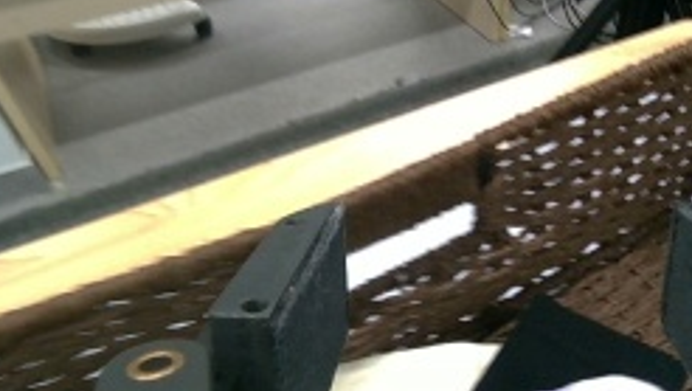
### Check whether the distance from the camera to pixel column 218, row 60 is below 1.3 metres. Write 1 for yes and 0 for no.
0

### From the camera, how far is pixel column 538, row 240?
0.3 metres.

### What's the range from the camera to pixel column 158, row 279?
0.2 metres.

